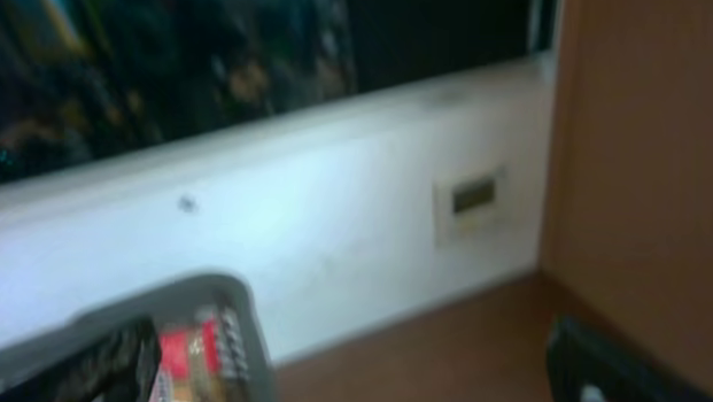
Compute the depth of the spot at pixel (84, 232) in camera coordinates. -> 433 mm
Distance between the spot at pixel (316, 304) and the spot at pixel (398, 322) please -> 168 mm
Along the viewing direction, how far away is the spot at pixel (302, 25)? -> 437 mm
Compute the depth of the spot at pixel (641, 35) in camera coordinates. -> 459 mm
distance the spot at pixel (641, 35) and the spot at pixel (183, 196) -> 601 mm
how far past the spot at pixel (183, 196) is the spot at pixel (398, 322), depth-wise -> 227 mm
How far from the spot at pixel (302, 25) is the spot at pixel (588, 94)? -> 427 mm
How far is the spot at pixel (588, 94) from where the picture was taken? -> 549 mm
